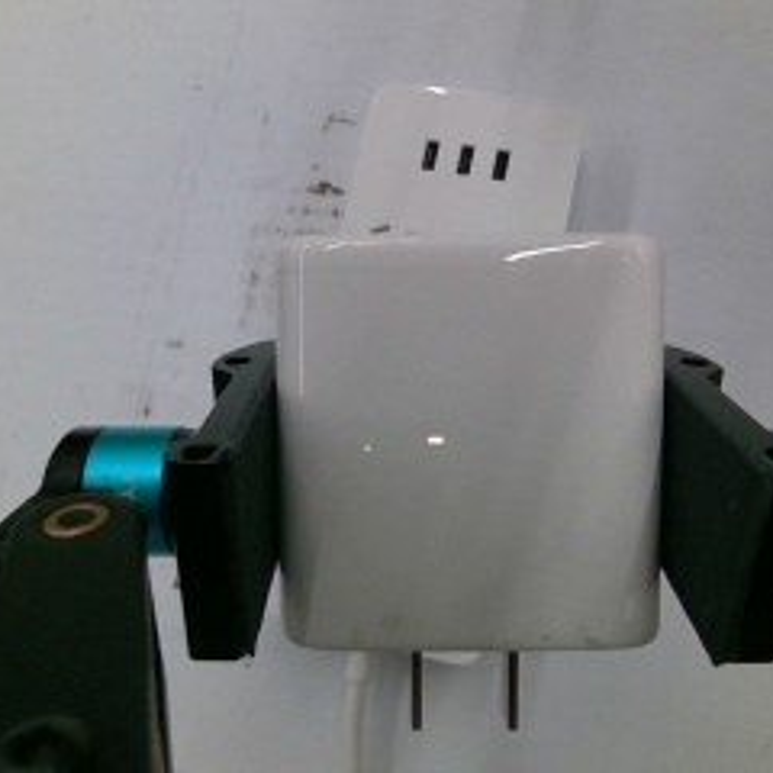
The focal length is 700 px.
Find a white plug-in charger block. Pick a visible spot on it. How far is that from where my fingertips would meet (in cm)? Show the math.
Where the fingertips would meet: at (456, 433), depth: about 11.4 cm
White plug-in charger block: at (468, 346), depth: about 7.3 cm
Ahead = object depth - fingertip depth = 7.3 - 11.4 = -4.1 cm
Right of the fingertips: about -0.2 cm
Down from the fingertips: about -1.2 cm
Total distance = sqrt(ahead^2 + right^2 + down^2) = sqrt((-4.1)^2 + (-0.2)^2 + (-1.2)^2) = 4.3 cm
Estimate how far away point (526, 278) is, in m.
0.073
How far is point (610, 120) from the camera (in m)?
0.296
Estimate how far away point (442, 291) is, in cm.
7.3
